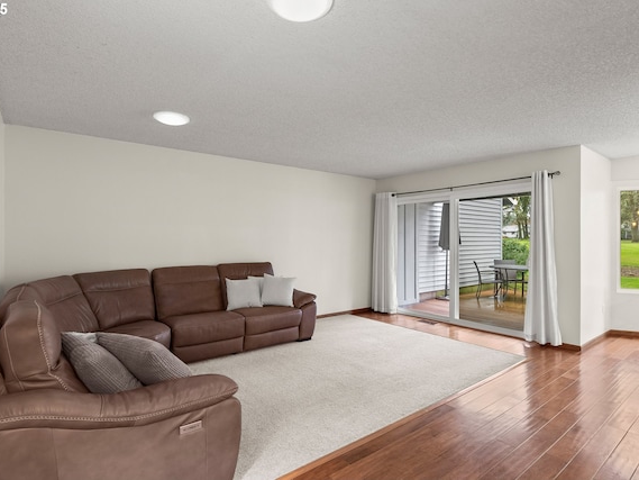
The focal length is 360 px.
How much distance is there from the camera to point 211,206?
4.94m

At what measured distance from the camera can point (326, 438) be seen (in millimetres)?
2395

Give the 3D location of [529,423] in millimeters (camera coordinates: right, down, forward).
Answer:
(1521, 1326, 2609)

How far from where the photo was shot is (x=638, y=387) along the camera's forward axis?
3288mm

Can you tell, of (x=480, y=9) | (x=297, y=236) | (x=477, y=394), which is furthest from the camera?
(x=297, y=236)

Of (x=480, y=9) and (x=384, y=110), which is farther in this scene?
(x=384, y=110)

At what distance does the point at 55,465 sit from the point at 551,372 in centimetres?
408

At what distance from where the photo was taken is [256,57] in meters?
2.28

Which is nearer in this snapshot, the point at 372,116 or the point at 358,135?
the point at 372,116

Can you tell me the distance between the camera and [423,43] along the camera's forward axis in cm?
210

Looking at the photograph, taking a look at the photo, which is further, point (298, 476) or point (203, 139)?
point (203, 139)

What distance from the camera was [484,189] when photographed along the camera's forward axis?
17.2ft

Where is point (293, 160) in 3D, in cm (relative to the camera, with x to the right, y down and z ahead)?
(-38, -116, 522)

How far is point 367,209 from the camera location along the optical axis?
6788 millimetres

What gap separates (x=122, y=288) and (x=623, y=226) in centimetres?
681

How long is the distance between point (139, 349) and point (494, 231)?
5716mm

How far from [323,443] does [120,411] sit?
52.8 inches

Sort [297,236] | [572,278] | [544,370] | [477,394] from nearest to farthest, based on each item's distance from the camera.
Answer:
[477,394]
[544,370]
[572,278]
[297,236]

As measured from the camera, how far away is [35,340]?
4.89ft

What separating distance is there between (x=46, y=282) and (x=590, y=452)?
14.2ft

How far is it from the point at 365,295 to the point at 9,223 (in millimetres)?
5249

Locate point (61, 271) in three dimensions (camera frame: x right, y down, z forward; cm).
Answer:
(-282, 34, 388)

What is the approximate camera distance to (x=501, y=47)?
2.15 metres
